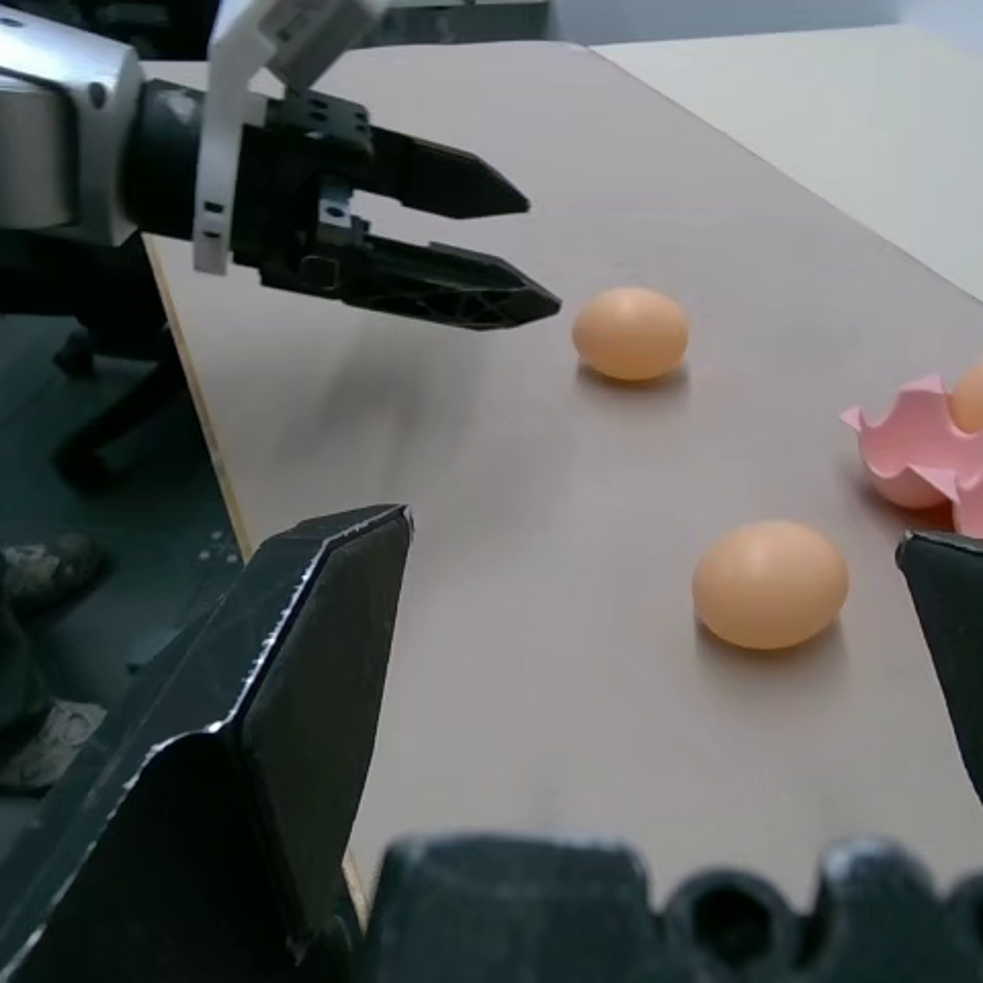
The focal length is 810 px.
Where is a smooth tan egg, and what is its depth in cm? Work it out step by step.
Location: (768, 584)
Opposite edges: (693, 584), (846, 584)
Apparent size = 846 − 693 = 153 px
Physical size ≈ 4.6 cm
Distance from the camera = focal length × physical size / apparent size = 810 × 4.6 / 153 = 24.4 cm
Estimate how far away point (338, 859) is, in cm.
7.4
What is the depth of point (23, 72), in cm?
22.4
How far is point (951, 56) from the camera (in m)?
0.790
